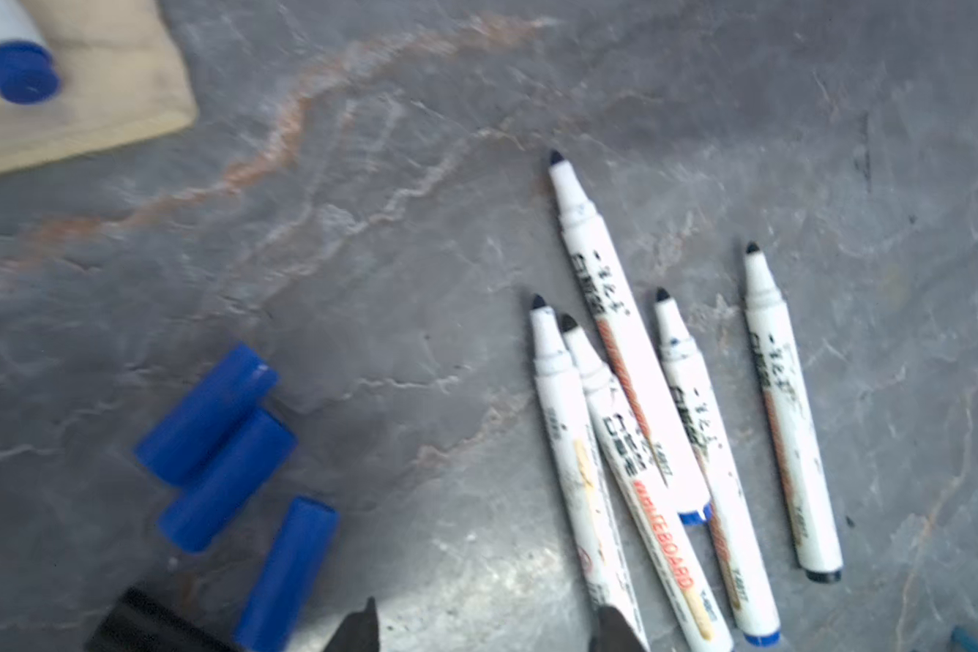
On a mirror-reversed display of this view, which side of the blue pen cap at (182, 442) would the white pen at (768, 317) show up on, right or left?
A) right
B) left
B

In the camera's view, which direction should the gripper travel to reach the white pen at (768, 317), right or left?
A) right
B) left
A

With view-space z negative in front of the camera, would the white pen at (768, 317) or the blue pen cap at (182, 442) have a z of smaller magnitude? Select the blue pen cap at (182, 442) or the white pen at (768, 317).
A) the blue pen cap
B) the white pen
A

